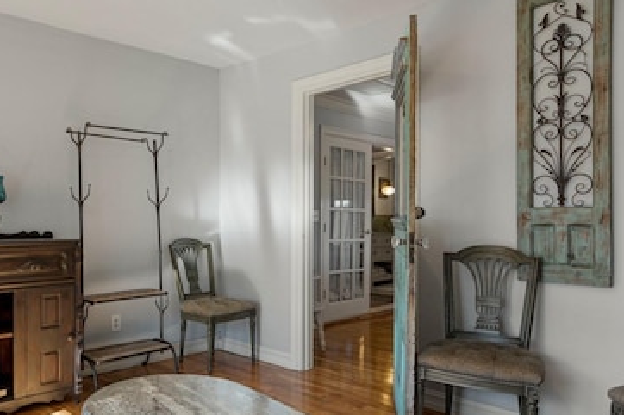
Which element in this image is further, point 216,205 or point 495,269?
point 216,205

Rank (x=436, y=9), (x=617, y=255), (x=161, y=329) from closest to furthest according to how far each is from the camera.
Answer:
(x=617, y=255) < (x=436, y=9) < (x=161, y=329)

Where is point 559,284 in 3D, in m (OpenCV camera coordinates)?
(1.25, 0.40, 2.83)

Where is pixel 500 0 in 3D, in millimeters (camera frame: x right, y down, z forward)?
(1017, -1152, 3010)

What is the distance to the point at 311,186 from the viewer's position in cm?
392

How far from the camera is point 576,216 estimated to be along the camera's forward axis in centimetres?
276

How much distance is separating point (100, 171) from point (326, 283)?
9.68 feet

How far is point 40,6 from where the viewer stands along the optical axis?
9.66ft

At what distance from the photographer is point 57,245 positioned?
2864mm

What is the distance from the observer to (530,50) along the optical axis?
9.52 feet

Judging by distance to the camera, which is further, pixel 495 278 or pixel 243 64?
pixel 243 64

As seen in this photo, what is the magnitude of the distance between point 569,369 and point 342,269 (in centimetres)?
329

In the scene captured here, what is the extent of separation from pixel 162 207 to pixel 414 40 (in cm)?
245

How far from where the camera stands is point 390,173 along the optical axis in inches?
356

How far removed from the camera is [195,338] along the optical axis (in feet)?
13.9

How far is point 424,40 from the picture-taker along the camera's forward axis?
3.26 meters

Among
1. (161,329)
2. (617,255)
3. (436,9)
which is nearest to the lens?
(617,255)

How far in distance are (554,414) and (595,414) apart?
0.19 m

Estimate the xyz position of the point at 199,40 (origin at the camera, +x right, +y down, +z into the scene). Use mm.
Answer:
(-874, -1273, 3709)

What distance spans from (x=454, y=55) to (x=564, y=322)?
1.61 metres

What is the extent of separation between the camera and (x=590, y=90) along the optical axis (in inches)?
108

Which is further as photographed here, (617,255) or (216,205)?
(216,205)

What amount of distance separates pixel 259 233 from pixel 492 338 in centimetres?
197
